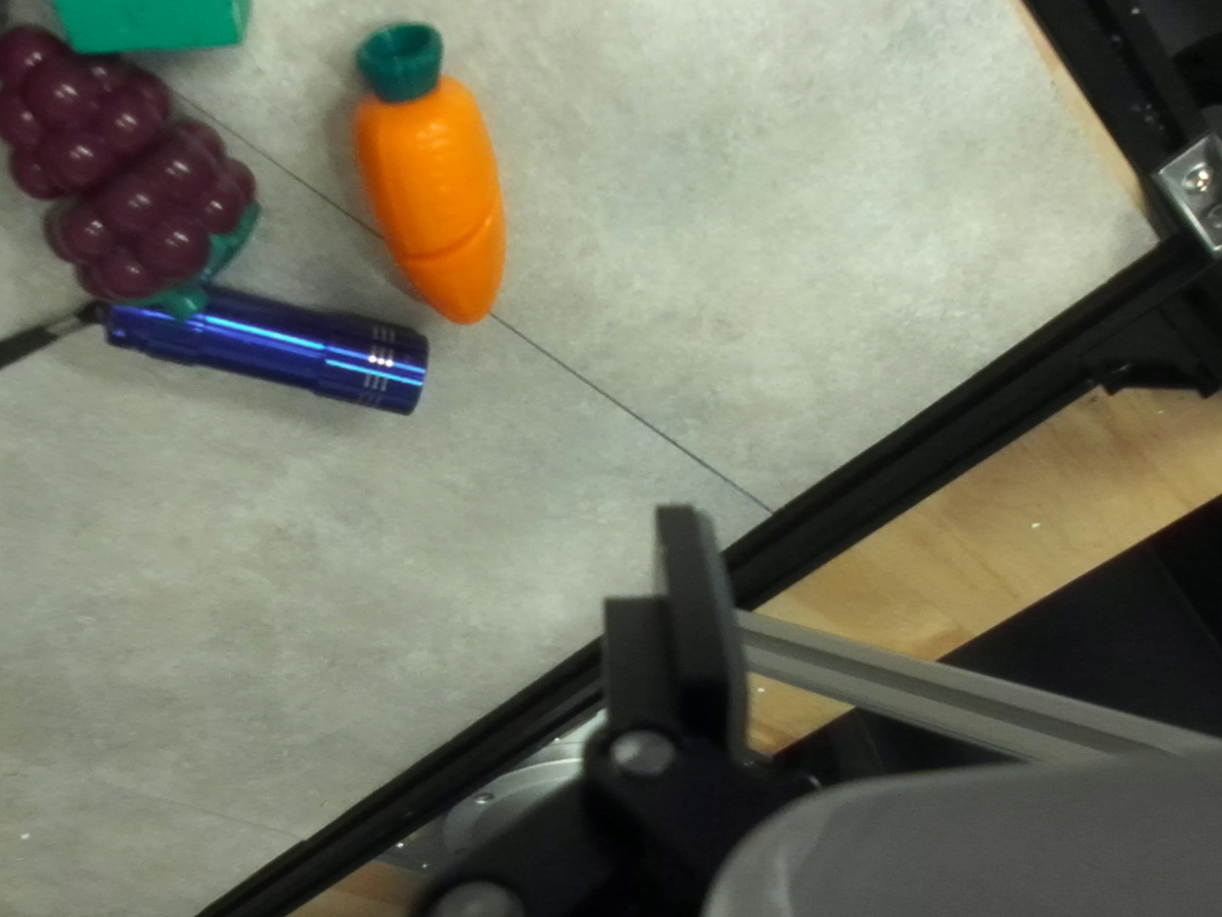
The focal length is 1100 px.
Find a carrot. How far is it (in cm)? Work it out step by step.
Position in the image: (426, 159)
Endpoints: (388, 28), (473, 321)
Size in pixels = √((473 - 388)² + (321 - 28)²) = 305 px
Physical size ≈ 7.8 cm
Depth = focal length · physical size / size in pixels = 1100 · 7.8 / 305 = 28.1 cm
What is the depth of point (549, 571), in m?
0.43
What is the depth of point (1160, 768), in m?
0.08
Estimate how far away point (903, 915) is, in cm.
7.2
